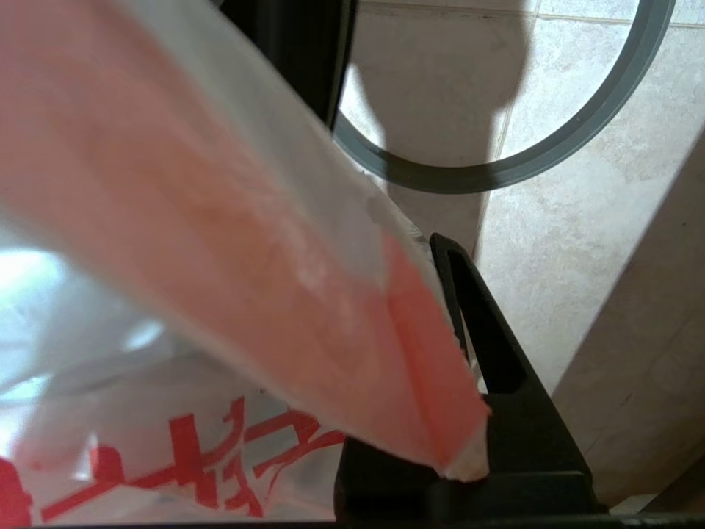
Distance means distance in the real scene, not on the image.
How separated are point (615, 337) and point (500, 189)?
293 mm

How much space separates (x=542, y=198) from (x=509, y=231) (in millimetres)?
44

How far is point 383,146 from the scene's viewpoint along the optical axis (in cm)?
36.7

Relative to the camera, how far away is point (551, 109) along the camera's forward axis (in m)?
0.354

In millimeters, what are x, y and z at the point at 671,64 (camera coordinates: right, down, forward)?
(237, -149, 332)

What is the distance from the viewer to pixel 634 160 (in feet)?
1.274

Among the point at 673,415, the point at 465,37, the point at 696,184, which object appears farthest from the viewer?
the point at 673,415

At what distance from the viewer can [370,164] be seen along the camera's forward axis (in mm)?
380

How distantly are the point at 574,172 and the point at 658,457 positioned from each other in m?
0.702

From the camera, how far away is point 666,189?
1.347 feet

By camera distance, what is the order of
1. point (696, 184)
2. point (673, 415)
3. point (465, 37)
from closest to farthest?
point (465, 37) < point (696, 184) < point (673, 415)

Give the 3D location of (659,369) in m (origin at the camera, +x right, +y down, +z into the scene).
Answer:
(0.422, 0.145, 0.616)

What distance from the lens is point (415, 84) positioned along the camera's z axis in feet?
1.105

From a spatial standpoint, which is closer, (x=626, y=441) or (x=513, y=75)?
(x=513, y=75)

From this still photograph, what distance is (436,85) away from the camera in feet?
1.107

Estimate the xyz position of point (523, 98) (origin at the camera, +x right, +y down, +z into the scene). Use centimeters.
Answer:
(12.9, -12.5, 34.8)

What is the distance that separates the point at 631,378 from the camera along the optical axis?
24.66 inches

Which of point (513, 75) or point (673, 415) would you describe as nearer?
point (513, 75)

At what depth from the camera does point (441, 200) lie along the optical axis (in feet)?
1.346

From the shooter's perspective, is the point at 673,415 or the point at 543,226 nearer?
the point at 543,226

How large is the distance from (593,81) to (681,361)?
467 mm

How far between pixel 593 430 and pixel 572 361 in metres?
0.222

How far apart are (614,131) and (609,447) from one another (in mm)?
630
